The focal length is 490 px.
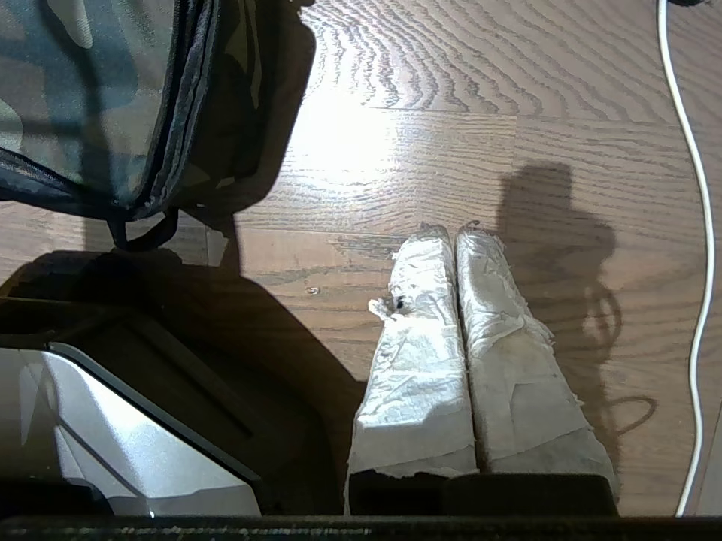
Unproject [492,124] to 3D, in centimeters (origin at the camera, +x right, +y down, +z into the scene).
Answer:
(13.2, -14.6, 47.5)

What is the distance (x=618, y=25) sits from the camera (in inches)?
17.19

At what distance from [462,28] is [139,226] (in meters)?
0.35

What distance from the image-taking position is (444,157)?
0.49 meters

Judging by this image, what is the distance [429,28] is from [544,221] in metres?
0.22

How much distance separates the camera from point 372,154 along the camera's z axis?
0.50 m

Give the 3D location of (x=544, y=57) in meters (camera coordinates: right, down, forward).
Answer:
(0.177, -0.206, 0.453)

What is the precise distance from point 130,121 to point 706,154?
51.6cm

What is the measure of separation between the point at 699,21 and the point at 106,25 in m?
0.50

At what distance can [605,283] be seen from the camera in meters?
0.50

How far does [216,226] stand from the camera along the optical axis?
1.786 feet

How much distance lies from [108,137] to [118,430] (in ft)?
0.66

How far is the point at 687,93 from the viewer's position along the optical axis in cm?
44.1

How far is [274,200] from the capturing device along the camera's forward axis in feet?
1.73

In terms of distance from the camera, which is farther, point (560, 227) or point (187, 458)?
point (560, 227)

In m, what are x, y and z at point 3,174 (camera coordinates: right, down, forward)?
(-0.262, -0.071, 0.384)

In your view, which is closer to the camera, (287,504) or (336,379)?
(287,504)

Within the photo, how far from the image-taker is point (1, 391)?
32.3 centimetres

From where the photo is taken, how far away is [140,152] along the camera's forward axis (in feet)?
1.19

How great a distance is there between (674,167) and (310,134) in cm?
37.1

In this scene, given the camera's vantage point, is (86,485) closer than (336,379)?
Yes
